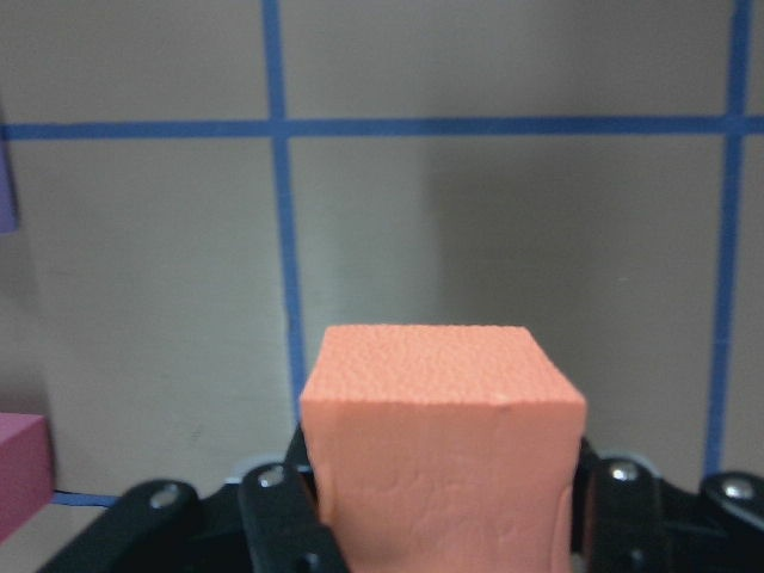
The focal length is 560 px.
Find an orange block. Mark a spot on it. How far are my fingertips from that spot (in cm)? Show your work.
Where the fingertips would meet: pixel (432, 420), depth ≈ 15.9 cm
Orange block: pixel (444, 430), depth ≈ 11.7 cm
Forward = object depth - fingertip depth = 11.7 - 15.9 = -4.2 cm
Right of the fingertips ≈ 0.0 cm
Down from the fingertips ≈ -0.8 cm
Straight-line distance = sqrt(forward^2 + right^2 + down^2) = sqrt((-4.2)^2 + 0.0^2 + (-0.8)^2) = 4.3 cm
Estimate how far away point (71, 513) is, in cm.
36.8
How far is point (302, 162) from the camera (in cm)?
30.9
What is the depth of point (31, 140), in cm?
32.0
